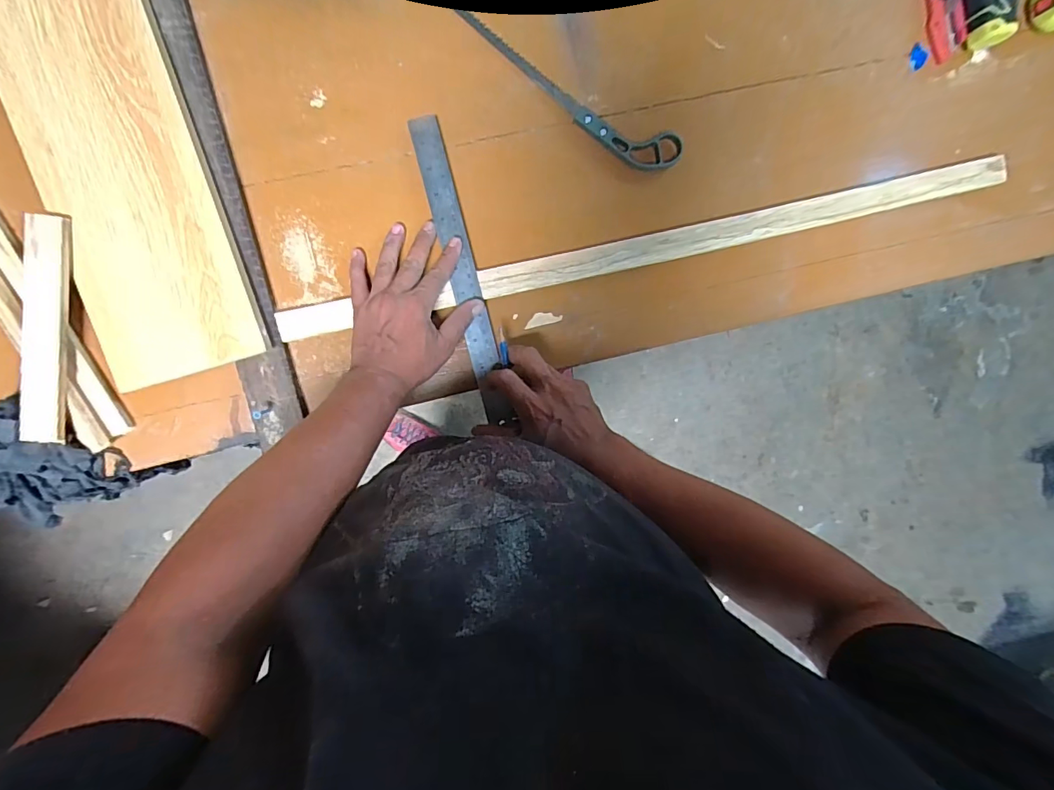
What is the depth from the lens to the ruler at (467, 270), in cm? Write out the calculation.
Edge pixels: (420, 117), (502, 425)
Real size across the line of sight ≈ 33.1 cm
Apparent size = sqrt((502 - 420)^2 + (425 - 117)^2) = 319 px
Focal length ≈ 470 px
Distance from the camera = focal length * real size / apparent size = 470 * 33.1 / 319 = 48.8 cm
